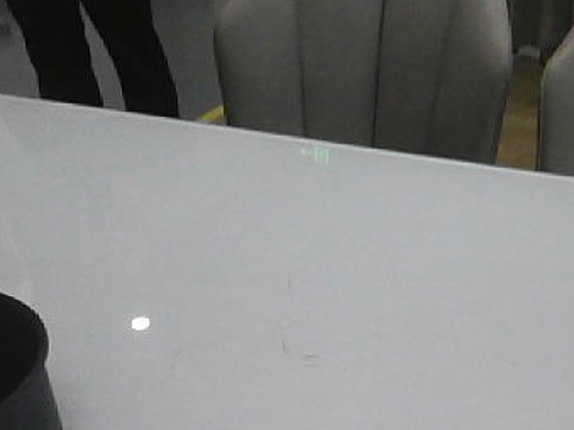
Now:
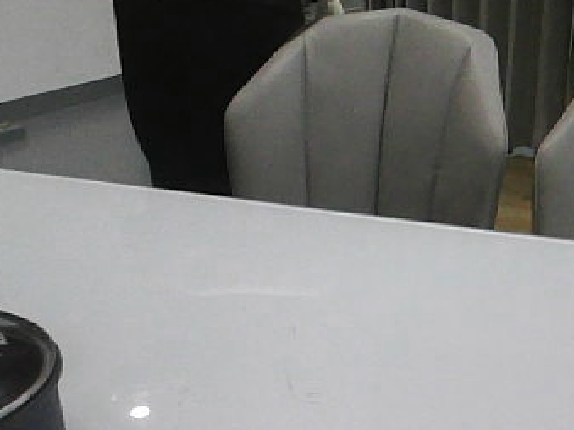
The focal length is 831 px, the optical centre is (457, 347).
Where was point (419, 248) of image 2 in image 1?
[419, 185]
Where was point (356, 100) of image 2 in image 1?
[352, 9]
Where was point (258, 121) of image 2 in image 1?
[249, 32]
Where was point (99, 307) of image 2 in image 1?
[87, 254]
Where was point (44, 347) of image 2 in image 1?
[28, 325]
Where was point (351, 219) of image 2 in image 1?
[348, 150]
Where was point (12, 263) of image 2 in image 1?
out of view
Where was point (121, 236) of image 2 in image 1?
[107, 170]
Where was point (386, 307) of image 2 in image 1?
[385, 255]
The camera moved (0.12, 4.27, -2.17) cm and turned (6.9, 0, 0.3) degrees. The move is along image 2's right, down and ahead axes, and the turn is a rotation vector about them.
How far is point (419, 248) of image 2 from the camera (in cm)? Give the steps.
Match in image 1: (419, 185)
Lens distortion: small
Without the rotation = (419, 185) rotated by (-6.9, 0, -0.3) degrees = (419, 287)
Shift in y = 287 − 248 = 39 px
Pixels from centre = 287 − 347 = -60 px
Depth = (focal length × move down − pixels from centre × move ahead) ÷ shift = (831 × 4.27 − (-60) × (-2.17)) ÷ 39 = (3548.37 − 130.2) ÷ 39 = 3418.17 ÷ 39 = 87.6 cm
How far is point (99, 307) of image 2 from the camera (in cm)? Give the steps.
Match in image 1: (87, 254)
Lens distortion: small
Without the rotation = (87, 254) rotated by (-6.9, 0, -0.3) degrees = (89, 356)
Shift in y = 356 − 307 = 49 px
Pixels from centre = 356 − 347 = 9 px
Depth = (focal length × move down − pixels from centre × move ahead) ÷ shift = (831 × 4.27 − 9 × (-2.17)) ÷ 49 = (3548.37 − (-19.53)) ÷ 49 = 3567.9 ÷ 49 = 72.8 cm
